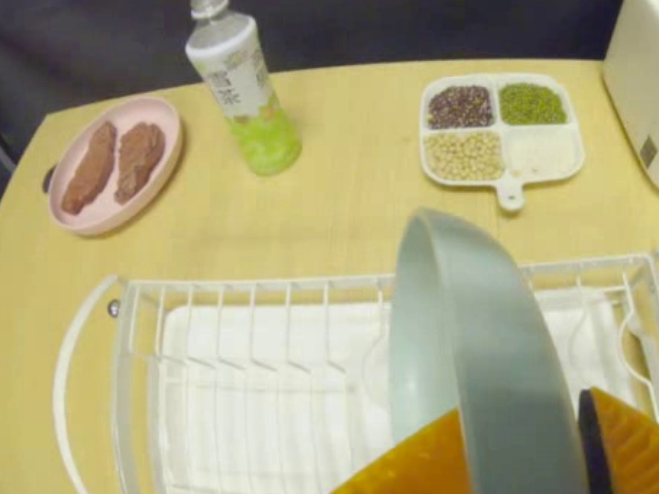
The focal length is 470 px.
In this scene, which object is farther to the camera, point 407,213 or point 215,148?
point 215,148

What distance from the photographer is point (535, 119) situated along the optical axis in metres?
0.43

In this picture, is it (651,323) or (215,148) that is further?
(215,148)

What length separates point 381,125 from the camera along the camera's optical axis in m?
0.48

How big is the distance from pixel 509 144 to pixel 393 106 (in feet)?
0.48

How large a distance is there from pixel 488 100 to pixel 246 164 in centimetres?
27.4

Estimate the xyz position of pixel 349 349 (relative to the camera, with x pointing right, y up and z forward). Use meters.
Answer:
(0.011, -0.088, 0.353)

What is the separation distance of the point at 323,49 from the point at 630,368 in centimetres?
56.9

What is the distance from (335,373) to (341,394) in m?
0.02

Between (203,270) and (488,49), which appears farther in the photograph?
(488,49)

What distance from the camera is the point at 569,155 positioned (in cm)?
39.7

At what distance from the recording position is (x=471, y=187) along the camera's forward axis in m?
0.41

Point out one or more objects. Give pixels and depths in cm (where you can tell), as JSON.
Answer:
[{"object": "bottle", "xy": [244, 81], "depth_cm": 37.2}, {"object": "grey-green plate", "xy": [475, 364], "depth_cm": 9.7}, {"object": "white wire dish rack", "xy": [258, 393]}, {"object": "round wooden table", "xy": [330, 183], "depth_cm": 45.3}]

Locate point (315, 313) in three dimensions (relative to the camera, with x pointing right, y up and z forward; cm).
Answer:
(-1.4, -6.0, 37.7)

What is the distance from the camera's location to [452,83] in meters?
0.49

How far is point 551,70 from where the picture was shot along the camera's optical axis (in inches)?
19.16

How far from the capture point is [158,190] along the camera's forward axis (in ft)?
1.66

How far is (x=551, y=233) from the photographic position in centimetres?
35.7
